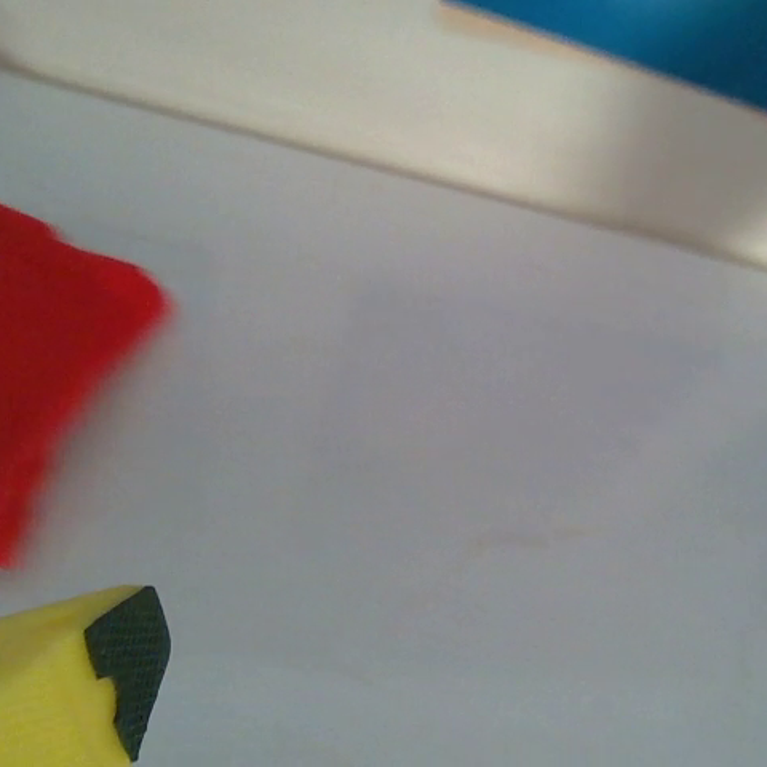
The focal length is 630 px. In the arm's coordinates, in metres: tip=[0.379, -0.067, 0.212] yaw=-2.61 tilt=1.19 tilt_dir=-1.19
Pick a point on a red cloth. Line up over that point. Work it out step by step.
Red cloth: at (26, 384)
Going straight down, the gripper lands: below the picture
Error right in the picture ≈ -0.140 m
Error up in the picture ≈ 0.132 m
Picture right, in the arm's axes = (cos(yaw), sin(yaw)) = (cos(-2.61), sin(-2.61)) = (-0.862, -0.507)
Picture up, in the arm's axes = (-sin(yaw), cos(yaw)) = (0.507, -0.862)
Move = error right × picture right + error up × picture up = -0.140 × (-0.862, -0.507) + 0.132 × (0.507, -0.862) = (0.188, -0.043) m
Goal = tip + move = (0.379, -0.067) + (0.188, -0.043) = (0.567, -0.110) m
Length of the move = √(0.188² + (-0.043)²) = 0.193 m
Lined up before moving (within 0.02 m)? 0.193 ≥ 0.02, so no
